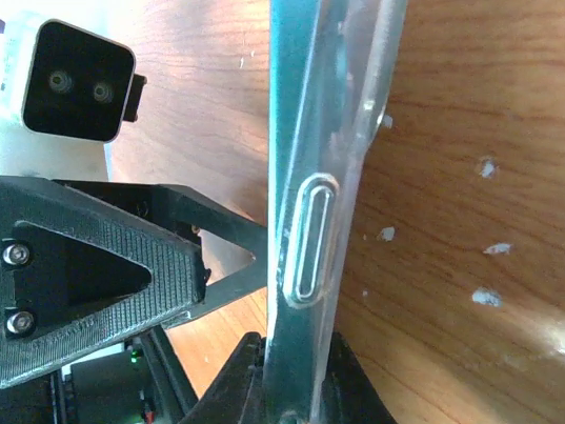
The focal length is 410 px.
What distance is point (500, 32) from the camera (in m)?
0.078

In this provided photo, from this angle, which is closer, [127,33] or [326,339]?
[326,339]

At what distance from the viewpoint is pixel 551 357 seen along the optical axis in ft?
0.248

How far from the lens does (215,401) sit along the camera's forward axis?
6.2cm

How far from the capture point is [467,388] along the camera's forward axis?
0.302ft

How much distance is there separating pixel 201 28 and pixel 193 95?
37 millimetres

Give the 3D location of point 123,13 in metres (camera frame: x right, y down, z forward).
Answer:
(-0.146, -0.183, 0.375)

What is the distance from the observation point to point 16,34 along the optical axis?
0.472 ft

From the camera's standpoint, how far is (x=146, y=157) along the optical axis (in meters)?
0.345

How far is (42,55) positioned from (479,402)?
170 mm

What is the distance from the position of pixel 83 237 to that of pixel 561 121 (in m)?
0.120

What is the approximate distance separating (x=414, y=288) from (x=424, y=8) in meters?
0.067

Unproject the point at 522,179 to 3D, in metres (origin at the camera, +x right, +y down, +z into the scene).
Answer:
(0.046, -0.006, 0.077)

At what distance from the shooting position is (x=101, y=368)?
34.4 centimetres

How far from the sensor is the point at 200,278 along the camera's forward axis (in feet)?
0.365

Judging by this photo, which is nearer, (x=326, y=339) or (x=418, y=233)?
(x=326, y=339)

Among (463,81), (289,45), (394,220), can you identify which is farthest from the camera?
(394,220)

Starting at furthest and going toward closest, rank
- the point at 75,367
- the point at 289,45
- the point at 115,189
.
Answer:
the point at 75,367, the point at 115,189, the point at 289,45

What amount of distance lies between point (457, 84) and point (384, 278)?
5.3 cm

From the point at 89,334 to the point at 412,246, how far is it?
94mm

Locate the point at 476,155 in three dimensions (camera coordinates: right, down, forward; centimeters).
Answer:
(4.1, -1.2, 8.5)

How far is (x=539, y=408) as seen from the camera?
78 millimetres

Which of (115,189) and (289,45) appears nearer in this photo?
(289,45)
